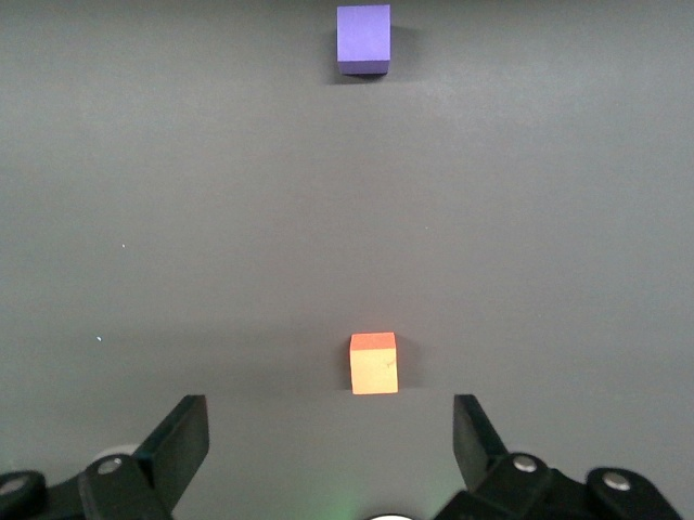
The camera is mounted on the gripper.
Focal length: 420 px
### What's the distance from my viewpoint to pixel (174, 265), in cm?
60.6

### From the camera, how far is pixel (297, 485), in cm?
66.1

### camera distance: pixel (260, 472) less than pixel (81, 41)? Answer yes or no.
No

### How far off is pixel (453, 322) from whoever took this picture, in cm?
60.0

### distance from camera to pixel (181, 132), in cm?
57.1

